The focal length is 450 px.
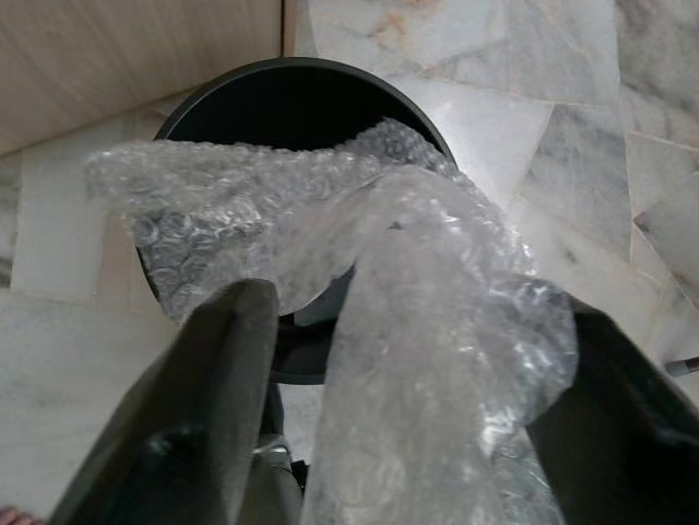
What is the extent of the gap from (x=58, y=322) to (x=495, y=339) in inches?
26.58

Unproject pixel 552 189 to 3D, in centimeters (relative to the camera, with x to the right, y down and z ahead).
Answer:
(35.0, -12.3, 77.5)

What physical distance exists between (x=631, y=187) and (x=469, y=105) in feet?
1.13

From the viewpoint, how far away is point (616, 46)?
84.7cm

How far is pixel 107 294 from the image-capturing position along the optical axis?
0.61 m

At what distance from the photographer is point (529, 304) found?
78mm

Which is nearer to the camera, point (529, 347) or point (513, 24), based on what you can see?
point (529, 347)

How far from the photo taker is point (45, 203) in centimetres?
61.4

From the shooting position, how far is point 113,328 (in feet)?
2.00

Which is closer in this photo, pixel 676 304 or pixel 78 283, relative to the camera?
pixel 78 283

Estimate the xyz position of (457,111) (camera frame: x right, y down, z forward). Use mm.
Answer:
(180, -255, 760)

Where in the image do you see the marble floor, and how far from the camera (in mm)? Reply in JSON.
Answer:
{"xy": [524, 97], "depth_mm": 791}

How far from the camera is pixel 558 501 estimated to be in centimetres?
7.3

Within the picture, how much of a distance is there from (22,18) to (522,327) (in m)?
0.48

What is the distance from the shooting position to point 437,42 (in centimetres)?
76.9

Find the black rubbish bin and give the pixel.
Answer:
(295, 97)

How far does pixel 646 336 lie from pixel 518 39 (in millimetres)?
577

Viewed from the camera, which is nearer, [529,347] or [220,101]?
[529,347]

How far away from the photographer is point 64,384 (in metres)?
0.59
